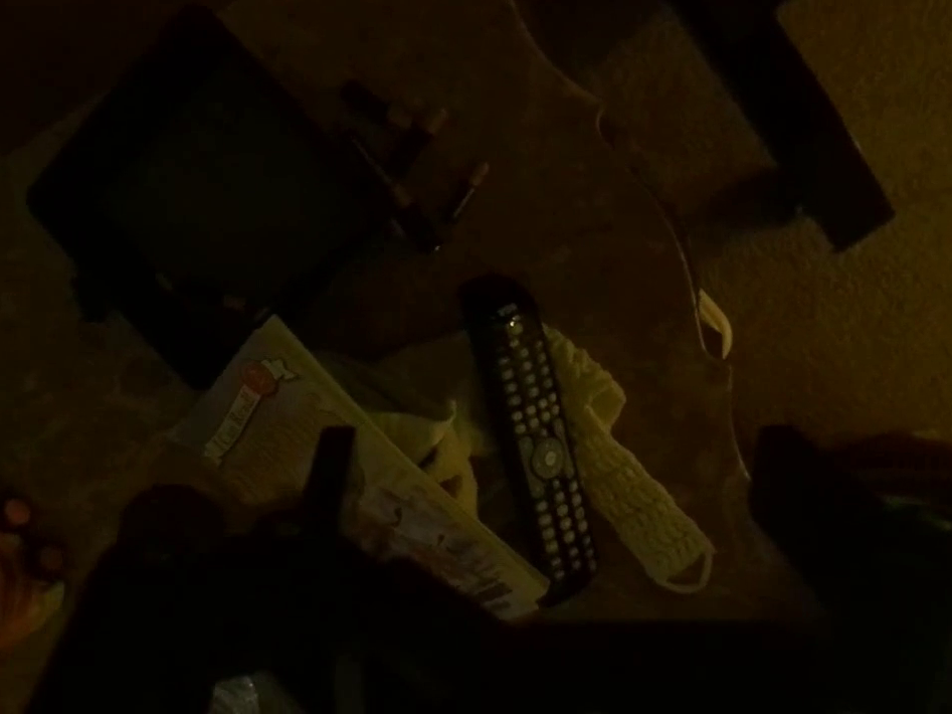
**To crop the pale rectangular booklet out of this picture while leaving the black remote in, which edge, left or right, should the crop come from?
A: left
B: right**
A: left

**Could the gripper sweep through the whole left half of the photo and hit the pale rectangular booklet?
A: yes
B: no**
A: yes

